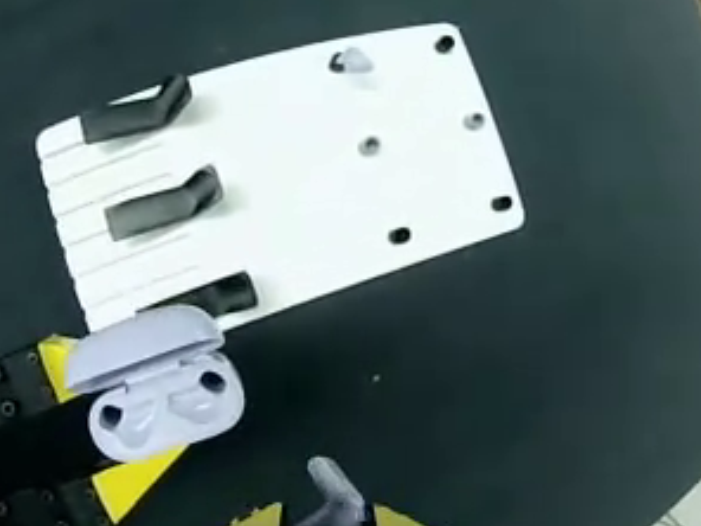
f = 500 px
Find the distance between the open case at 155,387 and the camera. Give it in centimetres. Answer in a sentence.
The open case at 155,387 sits 13.7 cm from the camera.
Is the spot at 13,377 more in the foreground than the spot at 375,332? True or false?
True.
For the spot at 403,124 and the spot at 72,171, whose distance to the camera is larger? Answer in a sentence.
Of the spot at 403,124 and the spot at 72,171, the one with the larger depth is the spot at 403,124.
